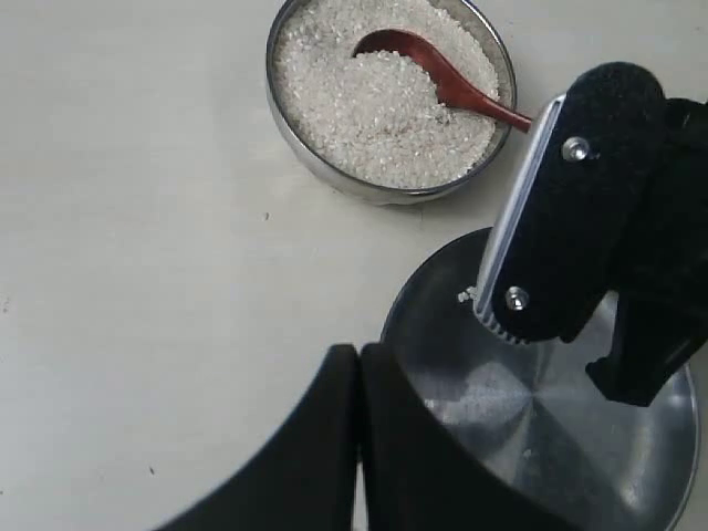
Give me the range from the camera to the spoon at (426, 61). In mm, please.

305 millimetres

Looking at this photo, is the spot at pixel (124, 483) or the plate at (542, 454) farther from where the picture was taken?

the plate at (542, 454)

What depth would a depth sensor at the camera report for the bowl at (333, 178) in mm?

271 millimetres

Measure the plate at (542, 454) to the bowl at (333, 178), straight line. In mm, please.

198 millimetres

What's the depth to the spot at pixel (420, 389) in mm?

309 millimetres

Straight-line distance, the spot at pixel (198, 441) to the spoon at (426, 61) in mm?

236 millimetres

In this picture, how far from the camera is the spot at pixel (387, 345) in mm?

301 millimetres

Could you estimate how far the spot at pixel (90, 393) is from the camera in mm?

272 millimetres

